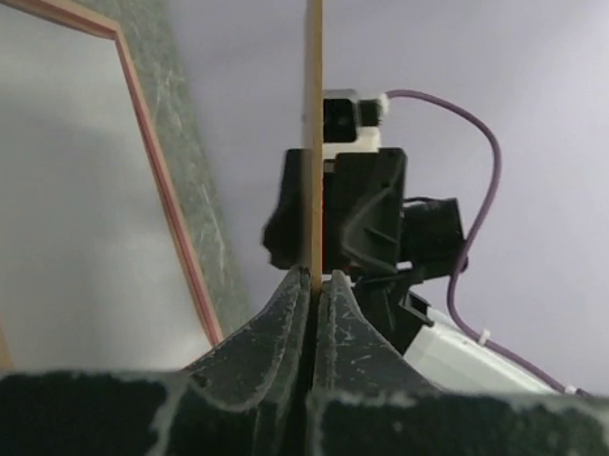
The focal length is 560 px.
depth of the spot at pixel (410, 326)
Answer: 50.5 centimetres.
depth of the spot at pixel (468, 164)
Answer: 82.5 centimetres.
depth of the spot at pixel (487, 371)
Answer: 49.8 centimetres.
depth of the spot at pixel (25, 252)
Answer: 48.5 centimetres.
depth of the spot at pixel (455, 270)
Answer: 51.1 centimetres.
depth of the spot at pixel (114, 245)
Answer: 60.0 centimetres.
